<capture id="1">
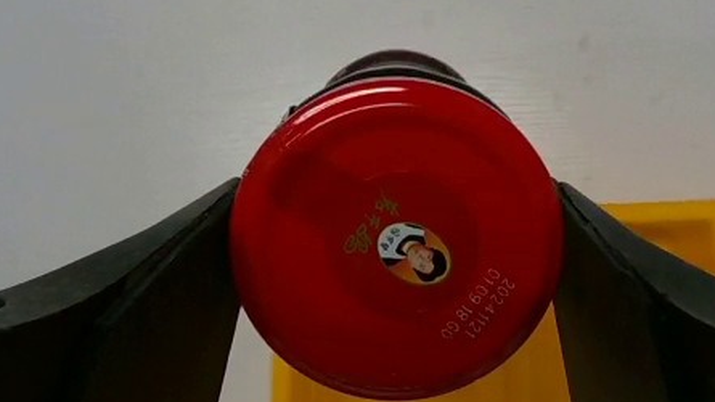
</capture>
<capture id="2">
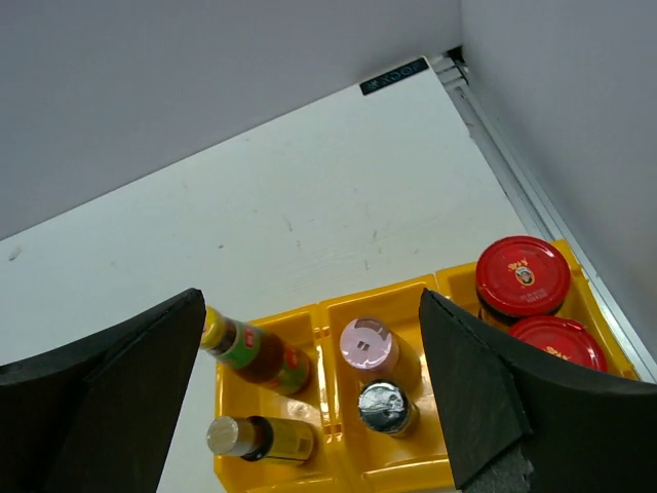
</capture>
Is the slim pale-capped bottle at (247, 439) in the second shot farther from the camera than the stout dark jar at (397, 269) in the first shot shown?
Yep
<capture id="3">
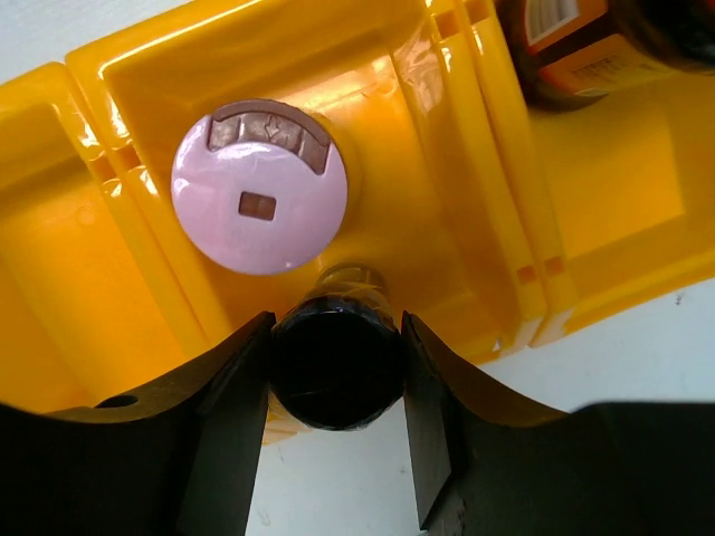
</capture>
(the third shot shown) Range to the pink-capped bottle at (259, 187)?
11.4 cm
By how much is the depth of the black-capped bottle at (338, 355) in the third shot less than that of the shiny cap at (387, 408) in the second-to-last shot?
19.1 cm
